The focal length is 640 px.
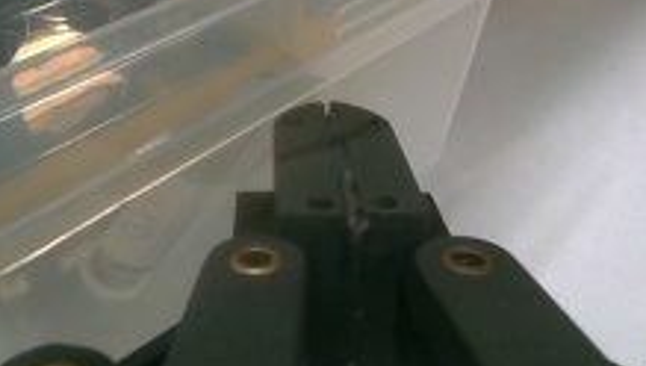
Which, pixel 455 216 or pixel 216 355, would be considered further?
pixel 455 216

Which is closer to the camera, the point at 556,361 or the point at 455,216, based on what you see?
the point at 556,361

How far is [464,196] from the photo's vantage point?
197 millimetres

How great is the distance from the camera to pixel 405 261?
3.02 inches

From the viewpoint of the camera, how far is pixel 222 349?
0.198 feet

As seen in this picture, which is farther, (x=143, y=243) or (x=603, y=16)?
(x=603, y=16)

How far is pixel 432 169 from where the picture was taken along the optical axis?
202 millimetres

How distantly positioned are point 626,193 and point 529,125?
36 mm

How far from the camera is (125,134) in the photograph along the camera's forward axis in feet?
0.22

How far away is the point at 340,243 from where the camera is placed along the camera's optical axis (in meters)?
0.08

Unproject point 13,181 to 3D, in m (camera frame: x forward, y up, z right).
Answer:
(0.060, 0.000, -0.030)

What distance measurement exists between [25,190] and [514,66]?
211 mm

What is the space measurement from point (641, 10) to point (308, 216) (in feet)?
0.82

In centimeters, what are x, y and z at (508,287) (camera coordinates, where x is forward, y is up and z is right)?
(7.0, -1.1, 1.9)

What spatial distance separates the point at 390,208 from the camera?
3.18 inches

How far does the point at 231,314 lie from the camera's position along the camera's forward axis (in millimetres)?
64
